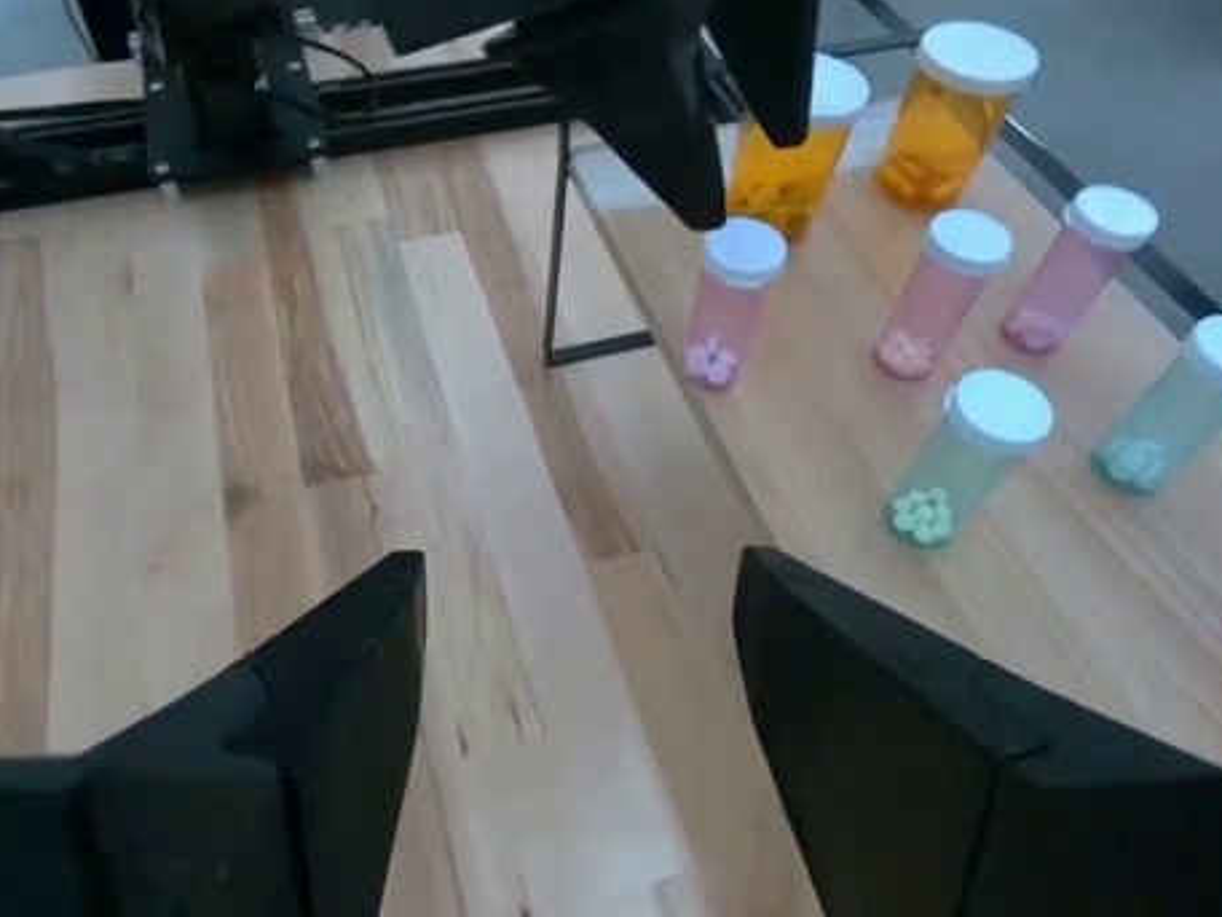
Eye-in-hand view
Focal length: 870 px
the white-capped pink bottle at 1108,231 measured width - 24 mm.
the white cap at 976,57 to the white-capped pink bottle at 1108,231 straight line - 100 mm.
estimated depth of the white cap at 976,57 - 344 mm.
